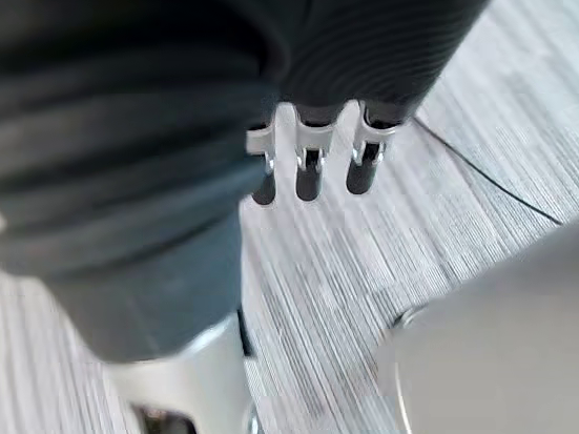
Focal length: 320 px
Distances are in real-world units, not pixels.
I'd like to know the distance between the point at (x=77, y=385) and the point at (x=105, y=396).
The vector from the point at (x=77, y=385) to the point at (x=105, y=396) has a length of 91 millimetres.
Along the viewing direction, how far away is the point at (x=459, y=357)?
From where the picture was taken, the point at (x=459, y=357) is about 127 millimetres away.
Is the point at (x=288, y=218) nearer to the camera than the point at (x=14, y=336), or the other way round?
The point at (x=14, y=336) and the point at (x=288, y=218) differ in depth, and the closer of them is the point at (x=288, y=218).
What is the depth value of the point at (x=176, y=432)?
The distance between the lens and the point at (x=176, y=432) is 68 millimetres.
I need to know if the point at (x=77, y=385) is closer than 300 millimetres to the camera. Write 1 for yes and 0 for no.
0
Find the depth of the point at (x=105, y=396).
The point at (x=105, y=396) lies at roughly 693 millimetres from the camera.
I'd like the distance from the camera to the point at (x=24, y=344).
The photo places the point at (x=24, y=344) at a depth of 800 millimetres.
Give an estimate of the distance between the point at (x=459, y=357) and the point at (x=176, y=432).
The actual distance between the point at (x=459, y=357) and the point at (x=176, y=432) is close to 110 millimetres.
